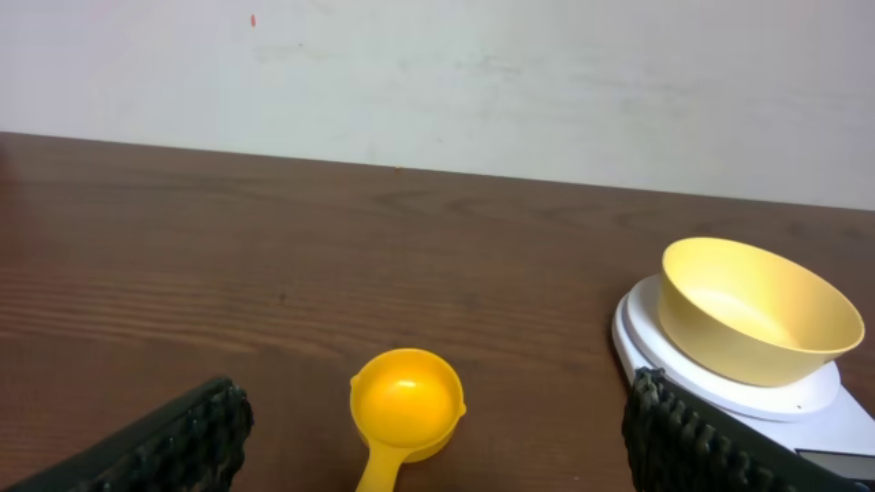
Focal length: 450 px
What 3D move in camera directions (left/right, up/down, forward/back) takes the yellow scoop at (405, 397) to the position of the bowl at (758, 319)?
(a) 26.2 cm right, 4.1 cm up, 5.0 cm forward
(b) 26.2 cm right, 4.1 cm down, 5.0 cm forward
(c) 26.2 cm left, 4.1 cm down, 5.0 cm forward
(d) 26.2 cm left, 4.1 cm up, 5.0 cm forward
a
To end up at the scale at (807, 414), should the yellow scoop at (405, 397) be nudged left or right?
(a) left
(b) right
b
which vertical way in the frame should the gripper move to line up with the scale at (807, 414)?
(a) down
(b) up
a
